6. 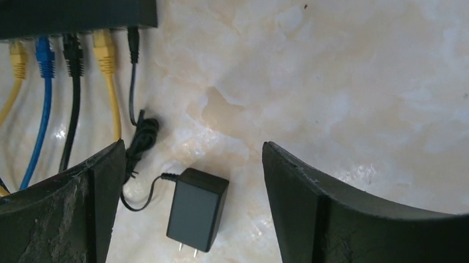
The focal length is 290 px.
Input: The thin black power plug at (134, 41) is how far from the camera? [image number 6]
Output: roughly 21.0 cm
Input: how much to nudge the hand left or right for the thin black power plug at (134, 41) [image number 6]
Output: left 4.5 cm
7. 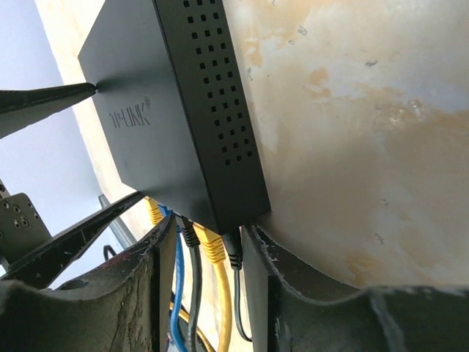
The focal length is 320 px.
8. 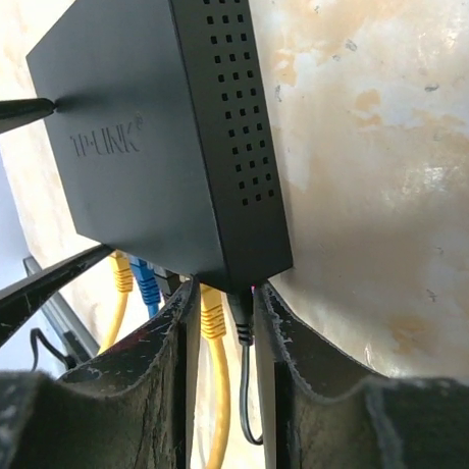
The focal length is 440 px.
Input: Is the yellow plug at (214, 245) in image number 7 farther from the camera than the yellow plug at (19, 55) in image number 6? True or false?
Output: false
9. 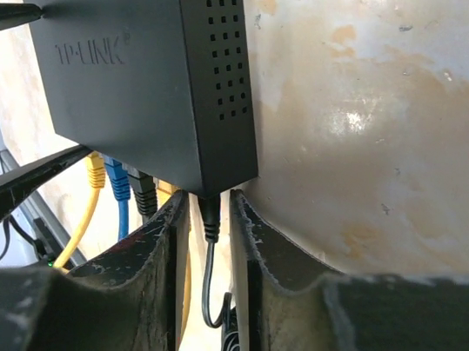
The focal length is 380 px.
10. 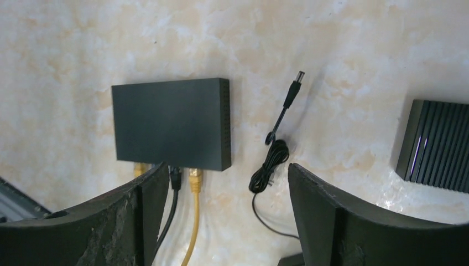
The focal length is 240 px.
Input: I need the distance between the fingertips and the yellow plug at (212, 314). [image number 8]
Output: roughly 2.5 cm
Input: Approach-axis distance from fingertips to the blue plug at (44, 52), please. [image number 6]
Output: roughly 10.5 cm
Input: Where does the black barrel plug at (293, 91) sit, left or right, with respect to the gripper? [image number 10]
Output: right
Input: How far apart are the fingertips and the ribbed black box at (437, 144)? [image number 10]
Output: roughly 16.3 cm
